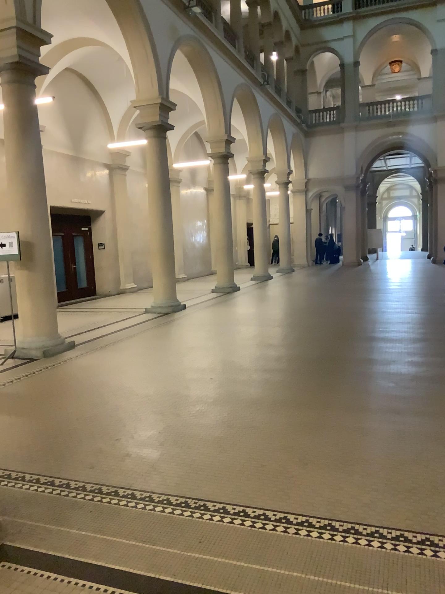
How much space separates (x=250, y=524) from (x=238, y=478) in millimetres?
543

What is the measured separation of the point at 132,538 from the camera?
2.62 meters

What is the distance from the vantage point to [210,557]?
2.43 m

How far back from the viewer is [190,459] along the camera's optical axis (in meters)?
3.54

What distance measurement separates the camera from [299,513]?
2791 millimetres

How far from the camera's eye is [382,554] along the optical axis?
241cm

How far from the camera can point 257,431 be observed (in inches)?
157

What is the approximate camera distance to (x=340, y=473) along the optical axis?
3238 mm

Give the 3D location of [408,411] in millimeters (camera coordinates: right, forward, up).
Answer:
(1600, 4223, -1031)

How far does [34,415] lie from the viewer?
14.9 ft

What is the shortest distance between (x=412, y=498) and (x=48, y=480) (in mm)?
2322

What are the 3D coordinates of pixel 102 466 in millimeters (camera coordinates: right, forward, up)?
(-843, 3471, -1239)

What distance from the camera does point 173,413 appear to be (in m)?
4.47

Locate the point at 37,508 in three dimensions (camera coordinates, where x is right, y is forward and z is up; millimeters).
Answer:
(-1114, 2973, -1314)
